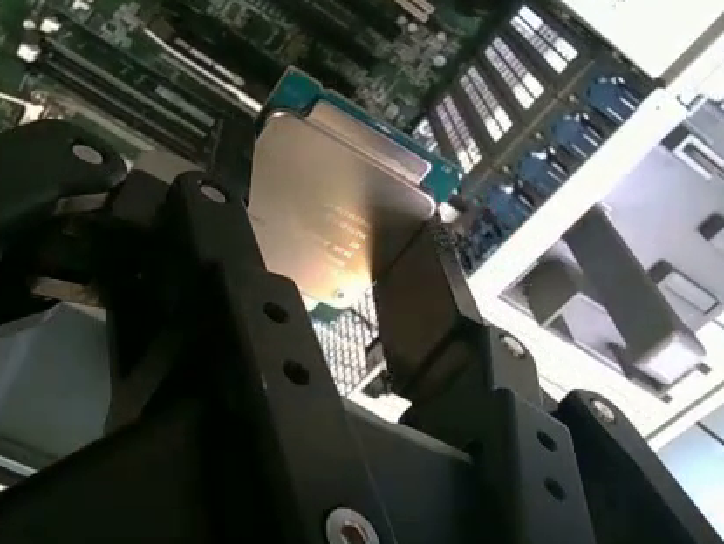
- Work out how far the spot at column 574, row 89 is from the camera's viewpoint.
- 294 mm
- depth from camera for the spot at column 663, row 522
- 99 mm
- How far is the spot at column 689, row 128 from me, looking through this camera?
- 436 mm
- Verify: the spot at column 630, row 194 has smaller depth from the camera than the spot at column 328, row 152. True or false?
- False
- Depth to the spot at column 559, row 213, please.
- 281 mm
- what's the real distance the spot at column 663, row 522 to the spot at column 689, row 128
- 393 mm
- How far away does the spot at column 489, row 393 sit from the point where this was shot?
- 104 mm
